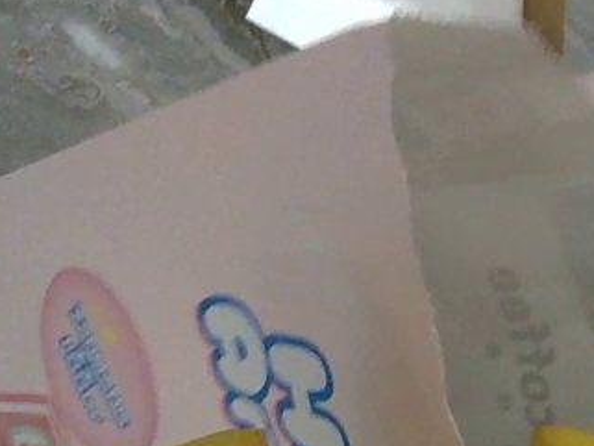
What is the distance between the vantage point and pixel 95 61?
38.5 centimetres

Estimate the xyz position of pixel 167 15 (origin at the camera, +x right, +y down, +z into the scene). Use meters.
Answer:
(-0.070, -0.114, 0.406)

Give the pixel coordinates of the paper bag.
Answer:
(121, 308)

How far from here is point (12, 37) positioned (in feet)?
1.201

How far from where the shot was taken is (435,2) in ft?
1.405

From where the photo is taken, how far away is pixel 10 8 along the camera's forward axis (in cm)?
36.7

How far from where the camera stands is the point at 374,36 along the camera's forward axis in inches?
3.77

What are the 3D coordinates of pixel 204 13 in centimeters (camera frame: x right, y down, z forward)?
(-5.2, -11.9, 41.8)

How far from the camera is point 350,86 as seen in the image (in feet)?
0.326

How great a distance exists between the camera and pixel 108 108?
0.386m

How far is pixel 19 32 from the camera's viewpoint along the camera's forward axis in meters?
0.368
